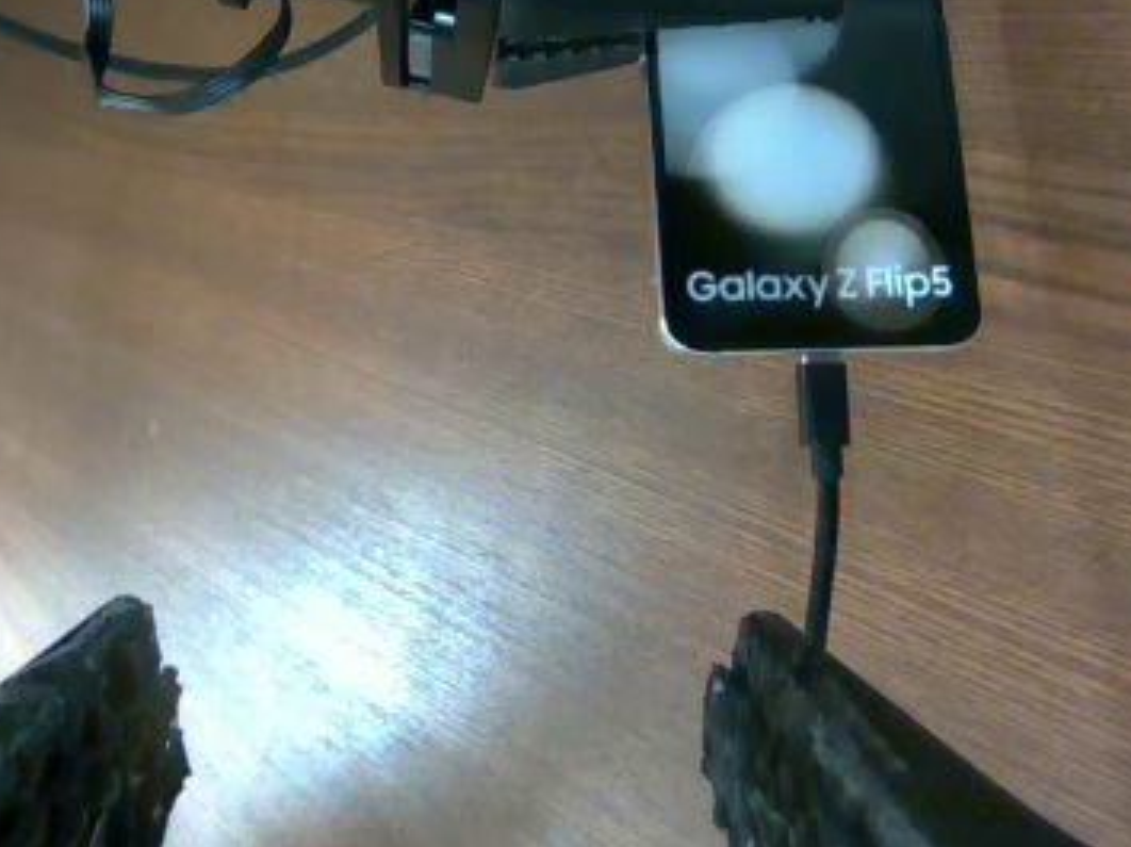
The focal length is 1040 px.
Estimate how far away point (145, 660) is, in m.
0.091
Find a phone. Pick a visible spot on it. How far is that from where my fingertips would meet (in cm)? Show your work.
Where the fingertips would meet: pixel (448, 655), depth ≈ 9.5 cm
Phone: pixel (819, 263), depth ≈ 22.7 cm
Ahead = object depth − fingertip depth = 22.7 − 9.5 = 13.2 cm
Right of the fingertips ≈ 8.1 cm
Down from the fingertips ≈ -3.7 cm
Distance = √(ahead² + right² + down²) = √(13.2² + 8.1² + (-3.7)²) = 15.9 cm
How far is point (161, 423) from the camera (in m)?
0.488
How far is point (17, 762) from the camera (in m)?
0.065
